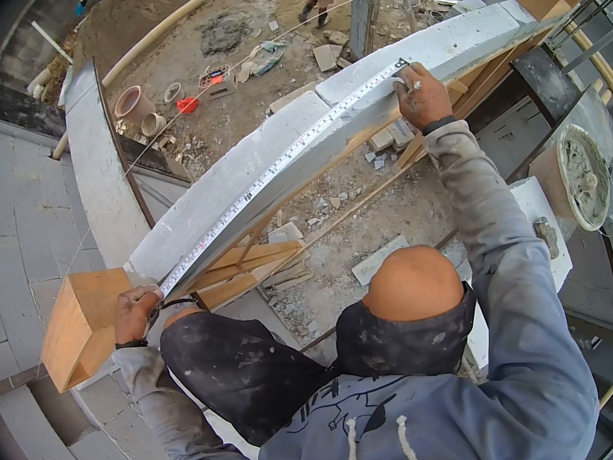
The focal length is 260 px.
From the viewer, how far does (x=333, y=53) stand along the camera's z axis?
2675mm

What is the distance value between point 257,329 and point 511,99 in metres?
1.959

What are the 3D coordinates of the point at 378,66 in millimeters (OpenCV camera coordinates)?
(120, -294, 384)

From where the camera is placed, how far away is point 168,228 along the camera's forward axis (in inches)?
16.97

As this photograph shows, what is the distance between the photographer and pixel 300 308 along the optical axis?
2649 mm

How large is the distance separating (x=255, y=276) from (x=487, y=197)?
2.008m

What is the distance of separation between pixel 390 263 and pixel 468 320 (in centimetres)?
12.0

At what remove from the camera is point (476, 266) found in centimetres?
29.5

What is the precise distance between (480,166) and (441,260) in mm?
143

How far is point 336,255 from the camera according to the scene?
2610 mm

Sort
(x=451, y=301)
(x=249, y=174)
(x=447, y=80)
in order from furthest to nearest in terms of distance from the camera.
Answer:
(x=447, y=80) > (x=249, y=174) > (x=451, y=301)

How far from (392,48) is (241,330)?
543mm

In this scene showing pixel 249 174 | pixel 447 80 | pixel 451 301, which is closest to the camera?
pixel 451 301

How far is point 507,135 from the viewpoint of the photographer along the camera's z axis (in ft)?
4.740

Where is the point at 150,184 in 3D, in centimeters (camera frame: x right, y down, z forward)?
(-136.3, -39.2, 193.7)

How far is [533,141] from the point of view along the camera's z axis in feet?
3.892

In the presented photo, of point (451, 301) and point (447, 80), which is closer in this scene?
point (451, 301)

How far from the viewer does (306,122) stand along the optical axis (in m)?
0.399

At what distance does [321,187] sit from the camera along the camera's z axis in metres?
2.695

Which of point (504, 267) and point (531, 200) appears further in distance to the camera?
point (531, 200)

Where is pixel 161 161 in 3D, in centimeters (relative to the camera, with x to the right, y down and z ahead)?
(-155.6, -72.2, 238.9)

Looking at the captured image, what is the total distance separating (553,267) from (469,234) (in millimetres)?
448
